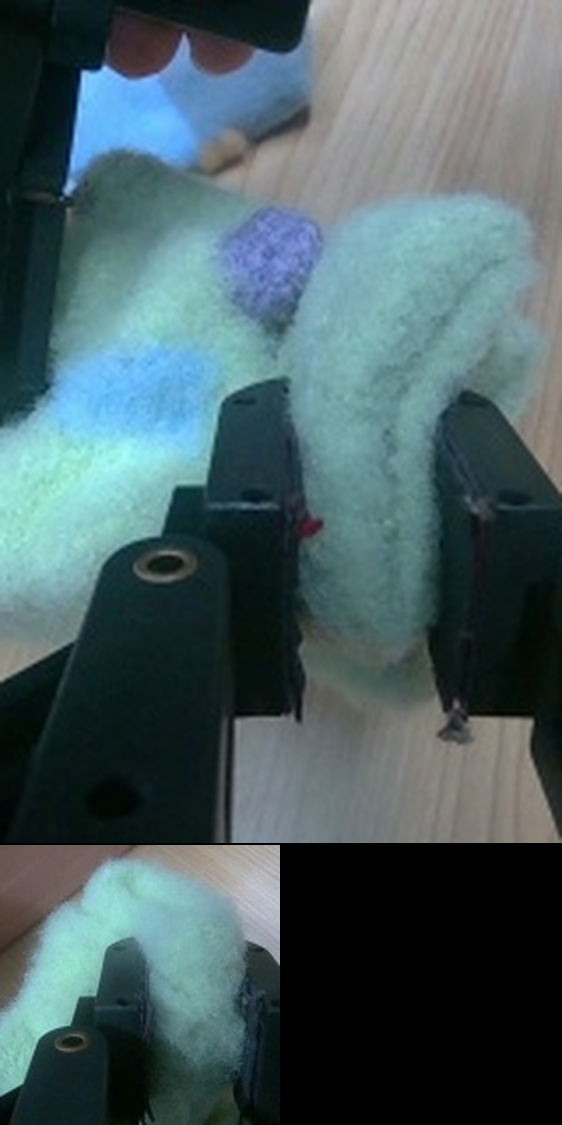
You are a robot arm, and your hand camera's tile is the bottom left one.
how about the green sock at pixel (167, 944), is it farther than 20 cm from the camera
no
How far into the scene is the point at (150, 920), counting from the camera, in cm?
9.9
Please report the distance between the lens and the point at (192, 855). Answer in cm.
24.2
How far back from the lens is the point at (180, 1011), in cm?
8.9
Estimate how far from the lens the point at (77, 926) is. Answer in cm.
10.5
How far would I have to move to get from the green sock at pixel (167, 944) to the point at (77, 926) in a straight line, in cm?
2.4
